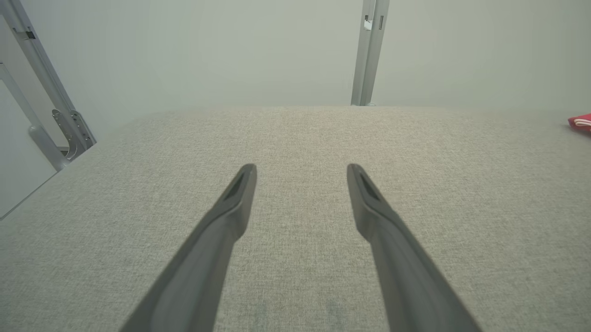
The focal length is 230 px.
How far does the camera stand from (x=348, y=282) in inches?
6.61

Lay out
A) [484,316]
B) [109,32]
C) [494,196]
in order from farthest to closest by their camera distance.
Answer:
[109,32]
[494,196]
[484,316]

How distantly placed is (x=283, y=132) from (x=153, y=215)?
0.653 ft

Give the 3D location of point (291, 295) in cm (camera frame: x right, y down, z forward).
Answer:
(-0.4, 10.2, 16.2)

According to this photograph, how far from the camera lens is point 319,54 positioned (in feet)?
2.22

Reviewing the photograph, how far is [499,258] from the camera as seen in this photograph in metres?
0.18

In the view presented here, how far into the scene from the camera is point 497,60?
2.246 ft

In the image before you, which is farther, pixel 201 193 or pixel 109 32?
pixel 109 32

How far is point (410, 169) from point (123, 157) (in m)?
0.38

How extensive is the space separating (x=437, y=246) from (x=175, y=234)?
23.0 cm

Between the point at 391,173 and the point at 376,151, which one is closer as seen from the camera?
the point at 391,173

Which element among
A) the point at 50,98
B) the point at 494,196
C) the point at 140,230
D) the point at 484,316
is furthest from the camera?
the point at 50,98

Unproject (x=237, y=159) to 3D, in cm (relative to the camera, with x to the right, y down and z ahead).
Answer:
(-7.7, 0.4, 28.7)

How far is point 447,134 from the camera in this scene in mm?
332

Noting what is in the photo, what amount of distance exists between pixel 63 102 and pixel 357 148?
1004 mm

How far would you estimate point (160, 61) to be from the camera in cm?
68.6

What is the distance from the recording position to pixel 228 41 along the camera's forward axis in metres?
0.66

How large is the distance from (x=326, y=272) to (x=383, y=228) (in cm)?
12.3

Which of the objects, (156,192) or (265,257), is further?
(156,192)

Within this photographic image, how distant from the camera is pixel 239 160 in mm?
287

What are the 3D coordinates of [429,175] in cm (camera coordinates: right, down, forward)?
(15.1, 2.3, 25.6)

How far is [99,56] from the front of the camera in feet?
2.21

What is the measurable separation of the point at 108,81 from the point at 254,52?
501 mm
